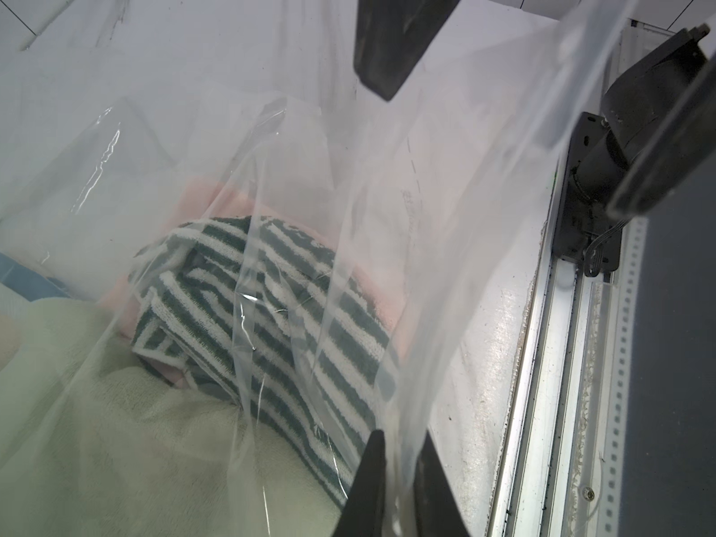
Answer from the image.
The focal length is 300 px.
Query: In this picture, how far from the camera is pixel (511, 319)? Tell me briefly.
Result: The z-distance from the camera to pixel (511, 319) is 11.7in.
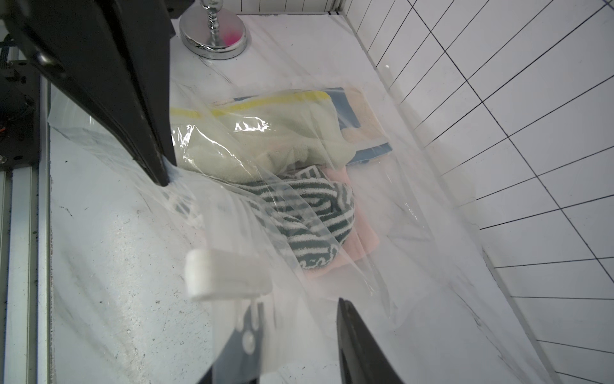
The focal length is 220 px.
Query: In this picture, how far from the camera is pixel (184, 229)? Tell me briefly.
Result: The z-distance from the camera to pixel (184, 229) is 13.4in.
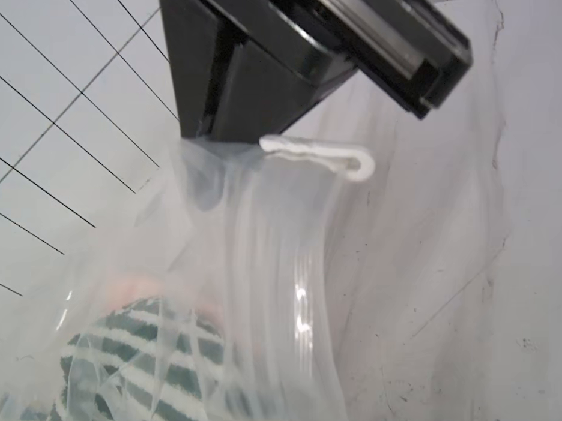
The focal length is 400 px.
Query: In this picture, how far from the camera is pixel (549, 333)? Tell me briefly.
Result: The z-distance from the camera to pixel (549, 333) is 7.8in.
